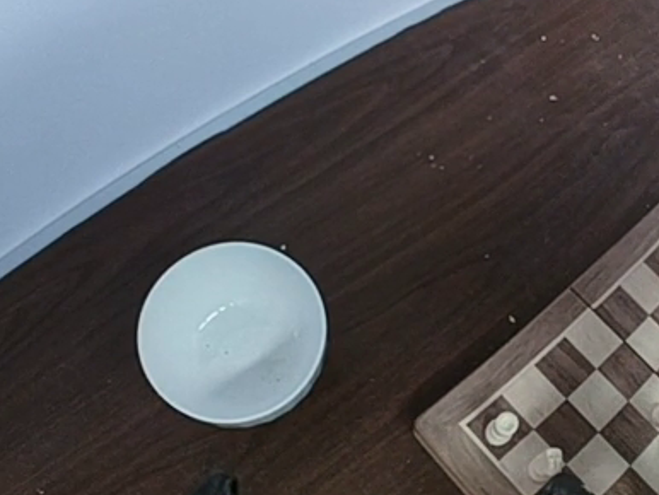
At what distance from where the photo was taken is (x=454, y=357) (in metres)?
0.384

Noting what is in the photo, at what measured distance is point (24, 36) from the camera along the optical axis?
0.358 metres

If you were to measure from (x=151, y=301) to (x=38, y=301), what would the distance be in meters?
0.153

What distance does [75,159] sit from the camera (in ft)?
1.522

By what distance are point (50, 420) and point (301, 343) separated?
0.678ft

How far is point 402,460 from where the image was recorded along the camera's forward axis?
0.354 m

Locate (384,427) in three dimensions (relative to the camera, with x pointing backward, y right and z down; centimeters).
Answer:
(-36.6, 3.5, 11.9)

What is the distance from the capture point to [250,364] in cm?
37.9

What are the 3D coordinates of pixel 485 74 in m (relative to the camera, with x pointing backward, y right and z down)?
(-0.512, 0.147, -0.163)

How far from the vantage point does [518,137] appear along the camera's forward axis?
470 millimetres

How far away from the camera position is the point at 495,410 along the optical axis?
338 millimetres

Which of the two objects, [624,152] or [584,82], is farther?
[584,82]

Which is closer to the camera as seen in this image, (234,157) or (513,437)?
(513,437)

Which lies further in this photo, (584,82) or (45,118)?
(584,82)

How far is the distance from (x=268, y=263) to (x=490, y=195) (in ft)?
0.625

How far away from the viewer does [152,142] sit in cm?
50.4

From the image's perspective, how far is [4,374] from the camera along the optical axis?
41.0 centimetres

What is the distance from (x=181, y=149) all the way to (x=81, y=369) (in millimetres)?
211

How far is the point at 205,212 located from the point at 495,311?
0.242 m

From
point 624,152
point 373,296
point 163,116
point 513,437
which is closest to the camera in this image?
point 513,437

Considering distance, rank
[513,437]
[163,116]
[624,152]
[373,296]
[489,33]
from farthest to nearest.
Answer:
1. [489,33]
2. [163,116]
3. [624,152]
4. [373,296]
5. [513,437]

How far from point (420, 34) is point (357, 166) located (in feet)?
0.579

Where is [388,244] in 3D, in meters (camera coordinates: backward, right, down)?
(-0.432, 0.044, -0.002)
